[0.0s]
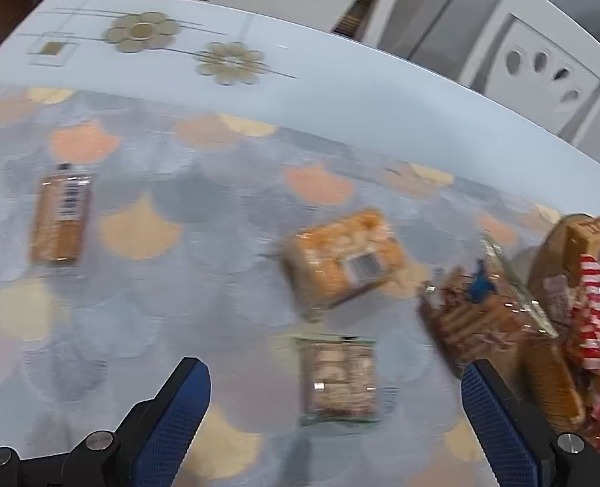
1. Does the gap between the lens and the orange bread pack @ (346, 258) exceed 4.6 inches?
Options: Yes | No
Yes
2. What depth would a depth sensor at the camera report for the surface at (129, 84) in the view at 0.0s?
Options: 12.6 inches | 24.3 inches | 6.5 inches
12.6 inches
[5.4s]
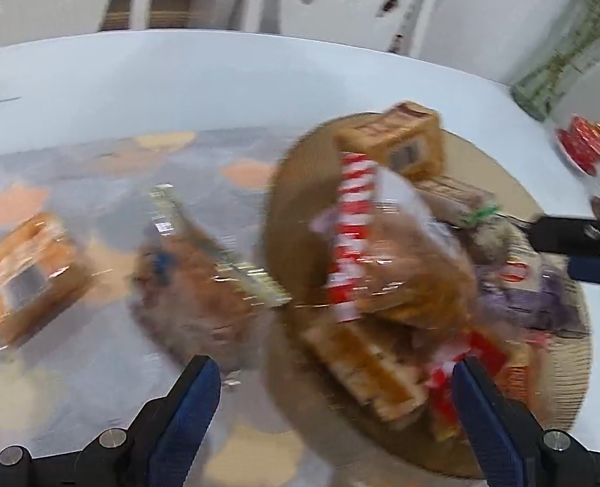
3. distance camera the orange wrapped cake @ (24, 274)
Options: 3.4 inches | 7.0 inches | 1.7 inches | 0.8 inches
7.0 inches
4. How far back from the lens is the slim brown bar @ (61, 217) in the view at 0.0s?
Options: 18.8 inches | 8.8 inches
8.8 inches
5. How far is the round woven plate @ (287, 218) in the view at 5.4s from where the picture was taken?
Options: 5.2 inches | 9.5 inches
9.5 inches
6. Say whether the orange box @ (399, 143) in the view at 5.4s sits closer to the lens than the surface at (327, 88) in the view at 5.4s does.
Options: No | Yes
Yes
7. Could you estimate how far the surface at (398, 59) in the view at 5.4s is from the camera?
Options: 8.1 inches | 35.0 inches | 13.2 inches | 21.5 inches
21.5 inches
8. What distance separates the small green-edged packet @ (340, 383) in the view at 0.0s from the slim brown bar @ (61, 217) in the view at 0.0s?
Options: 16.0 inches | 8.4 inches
8.4 inches
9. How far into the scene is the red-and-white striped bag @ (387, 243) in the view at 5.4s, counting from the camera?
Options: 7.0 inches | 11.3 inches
7.0 inches
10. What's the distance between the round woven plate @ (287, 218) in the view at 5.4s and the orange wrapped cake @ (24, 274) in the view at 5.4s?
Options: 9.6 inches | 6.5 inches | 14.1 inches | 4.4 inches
6.5 inches
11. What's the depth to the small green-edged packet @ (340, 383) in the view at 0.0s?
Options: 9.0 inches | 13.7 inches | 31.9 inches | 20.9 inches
9.0 inches
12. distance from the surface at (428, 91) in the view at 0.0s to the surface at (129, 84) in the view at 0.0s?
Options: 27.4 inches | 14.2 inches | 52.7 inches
14.2 inches
